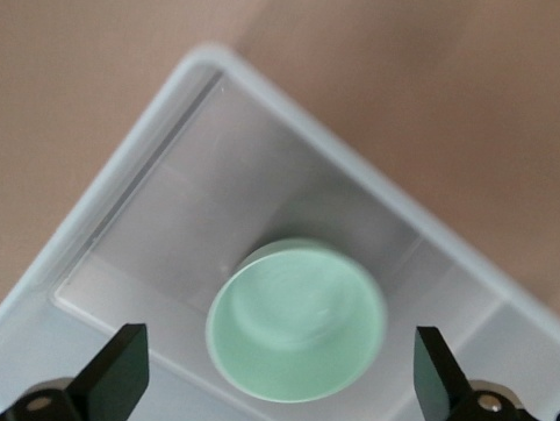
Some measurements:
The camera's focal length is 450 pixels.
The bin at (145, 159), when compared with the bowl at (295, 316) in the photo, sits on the left.
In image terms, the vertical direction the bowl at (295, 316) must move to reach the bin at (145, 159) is up.
